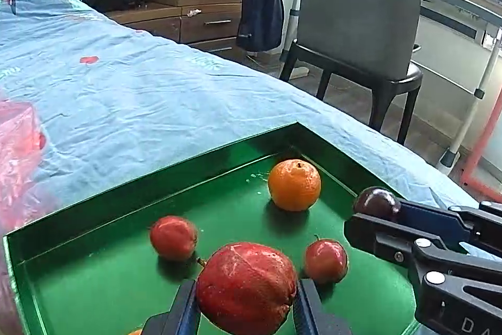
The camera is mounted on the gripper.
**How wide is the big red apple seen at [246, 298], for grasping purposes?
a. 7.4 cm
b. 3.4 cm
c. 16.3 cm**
b

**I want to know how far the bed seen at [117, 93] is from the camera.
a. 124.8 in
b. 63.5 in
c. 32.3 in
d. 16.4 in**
d

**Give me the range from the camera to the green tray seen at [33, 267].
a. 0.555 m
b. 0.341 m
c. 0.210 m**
c

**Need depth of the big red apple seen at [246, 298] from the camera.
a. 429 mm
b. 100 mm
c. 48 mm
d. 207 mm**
b

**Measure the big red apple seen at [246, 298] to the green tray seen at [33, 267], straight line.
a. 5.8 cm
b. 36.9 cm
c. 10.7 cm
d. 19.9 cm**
d

